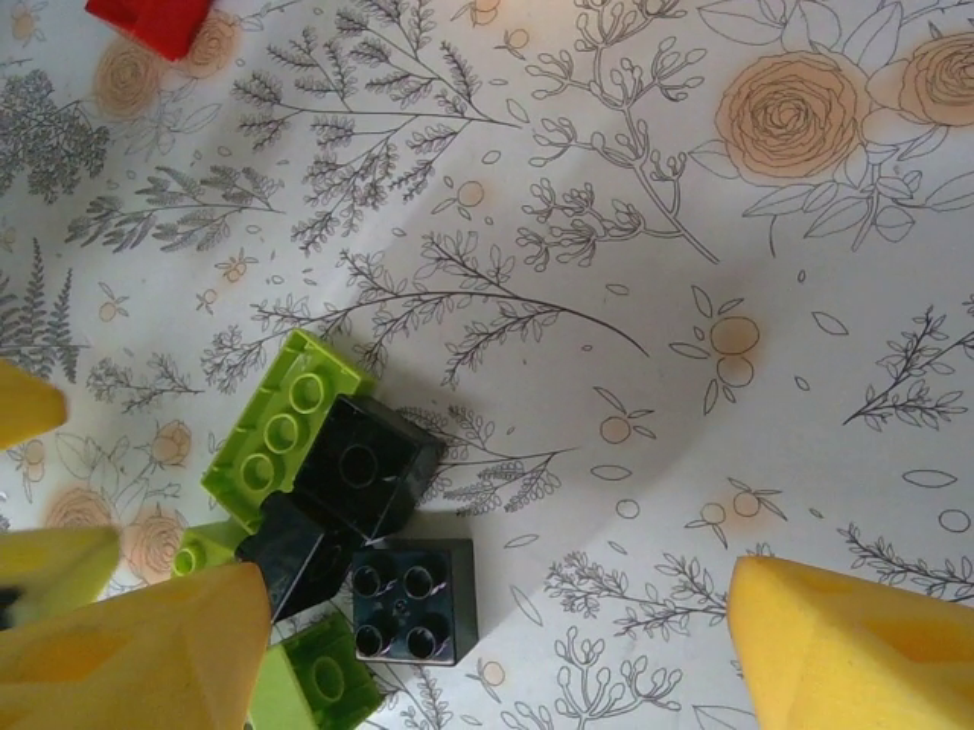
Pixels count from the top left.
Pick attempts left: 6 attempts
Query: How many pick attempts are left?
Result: 6 attempts
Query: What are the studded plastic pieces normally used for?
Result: Building toy models
Query: Left of the end effector or right of it, where's the black lego at (x=414, y=601)? Answer in JSON.
Result: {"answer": "left"}
Query: Looking at the wrist feed, should the fingers be moved up or down to point at the black lego at (x=414, y=601)? Answer in JSON.
Result: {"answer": "down"}
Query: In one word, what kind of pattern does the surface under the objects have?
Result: Floral
Query: find the forward offset of the black lego at (x=414, y=601) from the fingertips along the tool axis
Measure in millimeters. Roughly is fine. Answer in JSON.
Result: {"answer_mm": 53}
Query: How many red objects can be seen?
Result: There is one red object, partly in view.
